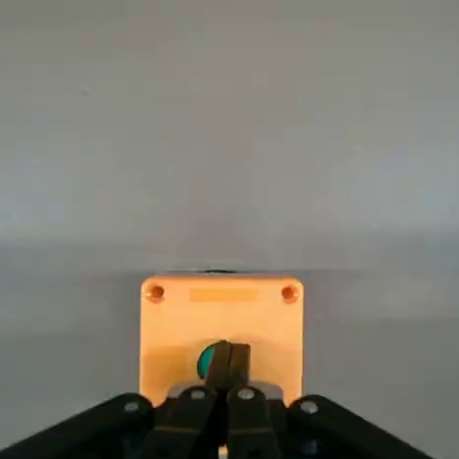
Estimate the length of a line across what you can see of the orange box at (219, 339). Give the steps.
Actual span ≈ 7.4 cm
Edge pixels: (140, 339), (303, 339)
Span in pixels = 303 − 140 = 163 px
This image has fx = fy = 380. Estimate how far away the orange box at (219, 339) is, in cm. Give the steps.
Distance = focal length × actual span ÷ span in pixels = 380 × 7.4 ÷ 163 = 17.3 cm
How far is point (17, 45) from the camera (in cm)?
22.6
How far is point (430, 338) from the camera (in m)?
0.248
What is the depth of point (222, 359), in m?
0.136
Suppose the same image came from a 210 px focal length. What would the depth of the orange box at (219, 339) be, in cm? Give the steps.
Distance = focal length × actual span ÷ span in pixels = 210 × 7.4 ÷ 163 = 9.5 cm
